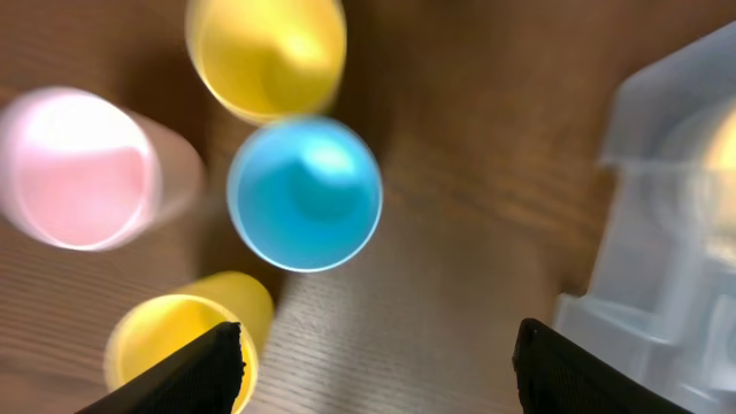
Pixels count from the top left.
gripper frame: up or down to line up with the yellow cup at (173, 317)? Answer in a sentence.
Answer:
In the end effector's frame, the vertical direction toward the yellow cup at (173, 317) is down.
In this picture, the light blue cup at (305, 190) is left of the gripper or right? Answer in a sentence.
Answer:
Compared with the jaws, the light blue cup at (305, 190) is off to the left.
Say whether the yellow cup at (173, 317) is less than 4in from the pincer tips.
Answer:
nope
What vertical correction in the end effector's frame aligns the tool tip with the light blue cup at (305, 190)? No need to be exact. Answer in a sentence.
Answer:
The gripper's vertical error to the light blue cup at (305, 190), expressed in its own frame, is 0.03m down.
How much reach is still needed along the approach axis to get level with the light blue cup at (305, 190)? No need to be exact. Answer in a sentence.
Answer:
The along-axis distance from the fingertips to the light blue cup at (305, 190) works out to 0.17m.
